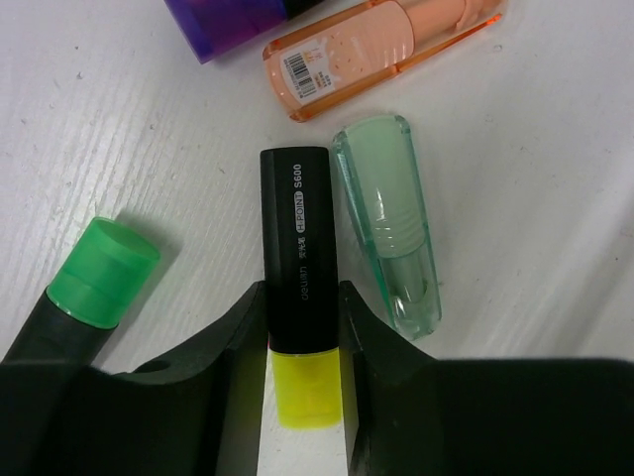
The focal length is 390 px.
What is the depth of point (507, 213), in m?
0.151
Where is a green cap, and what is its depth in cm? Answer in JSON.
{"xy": [111, 262], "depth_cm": 13.1}
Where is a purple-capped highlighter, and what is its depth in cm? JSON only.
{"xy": [214, 25], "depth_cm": 12.0}
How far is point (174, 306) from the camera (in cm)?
15.2
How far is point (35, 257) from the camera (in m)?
0.144
